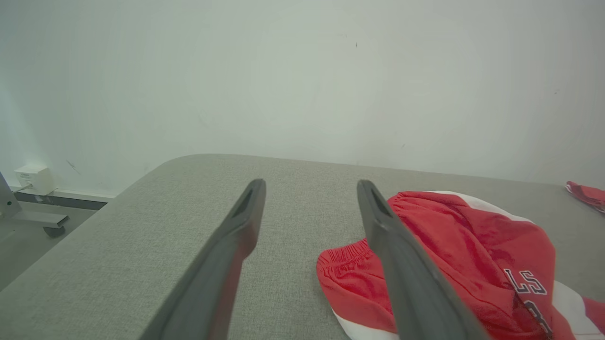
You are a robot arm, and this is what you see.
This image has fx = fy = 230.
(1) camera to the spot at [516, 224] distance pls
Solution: ~24.0 cm.
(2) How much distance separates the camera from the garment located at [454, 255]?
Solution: ~23.3 cm.
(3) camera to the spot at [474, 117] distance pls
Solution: ~62.2 cm.
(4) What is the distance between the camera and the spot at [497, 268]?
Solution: ~21.5 cm.
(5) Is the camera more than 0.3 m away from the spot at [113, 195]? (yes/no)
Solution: Yes.
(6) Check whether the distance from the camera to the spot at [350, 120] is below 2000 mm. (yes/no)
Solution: Yes.
